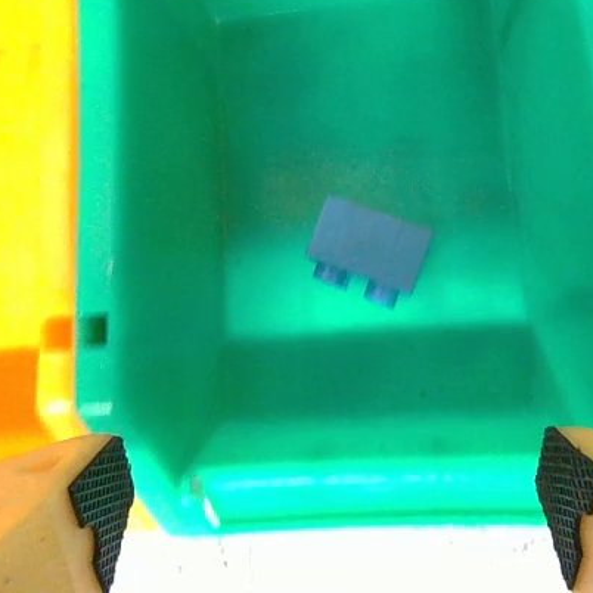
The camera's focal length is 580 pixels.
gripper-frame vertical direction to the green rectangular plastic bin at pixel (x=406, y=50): Up.
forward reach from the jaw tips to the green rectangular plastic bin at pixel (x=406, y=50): 14 centimetres.
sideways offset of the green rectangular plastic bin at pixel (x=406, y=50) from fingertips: Right 3 centimetres.
